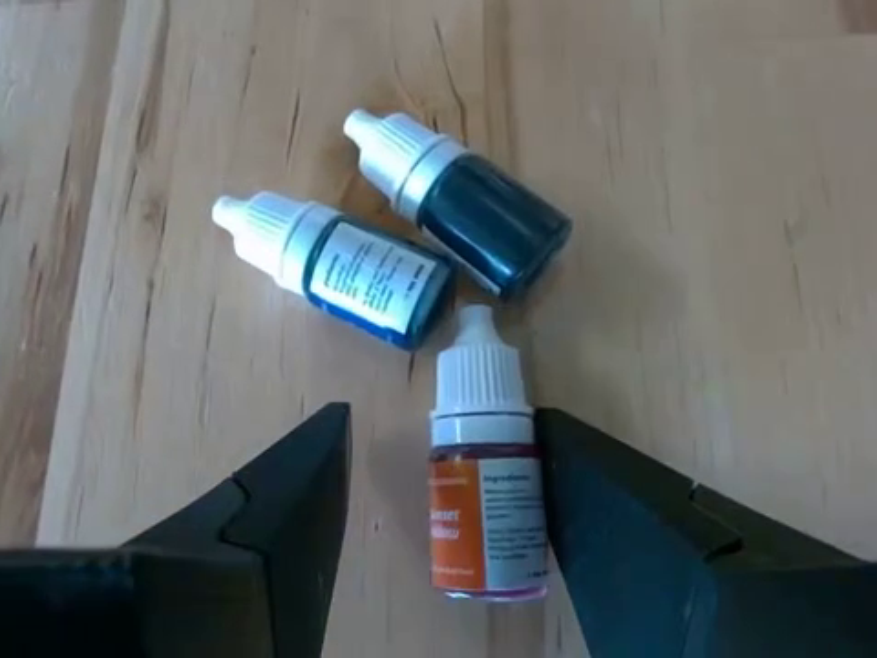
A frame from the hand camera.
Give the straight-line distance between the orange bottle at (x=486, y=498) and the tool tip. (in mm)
20 mm
